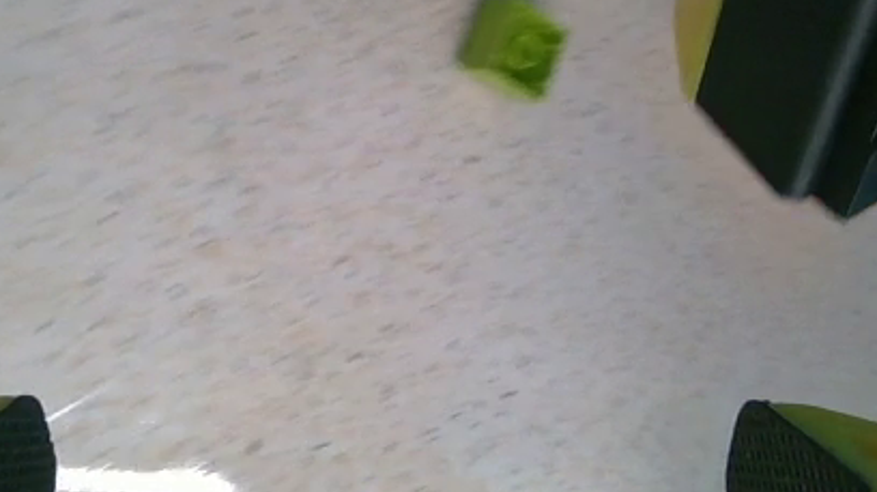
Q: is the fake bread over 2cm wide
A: I can't tell, because I don't see any fake bread.
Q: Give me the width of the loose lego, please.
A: 3.7cm.
